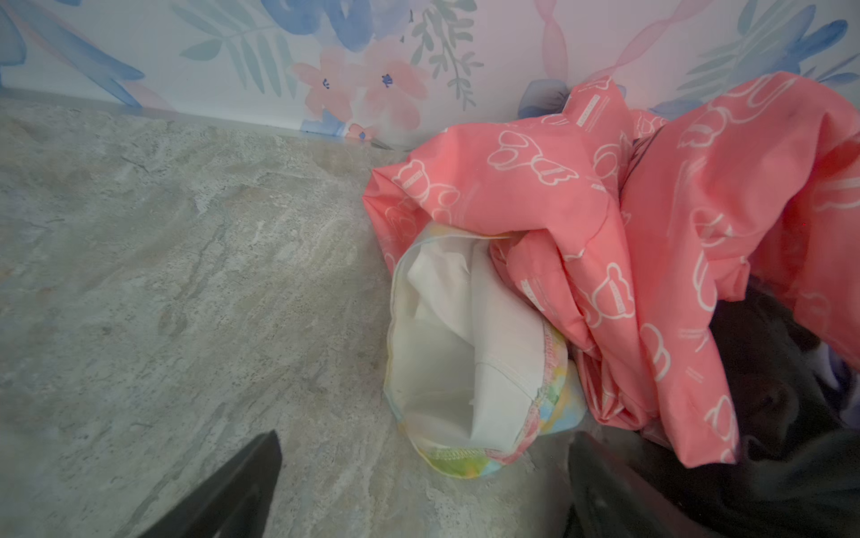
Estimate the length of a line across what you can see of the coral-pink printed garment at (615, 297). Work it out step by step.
True span ≈ 28.6 cm
Edges: (610, 79), (618, 426)
Span in pixels = √((618 - 610)² + (426 - 79)²) = 347 px
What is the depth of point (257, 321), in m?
0.233
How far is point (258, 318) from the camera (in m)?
0.234
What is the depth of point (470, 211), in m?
0.226
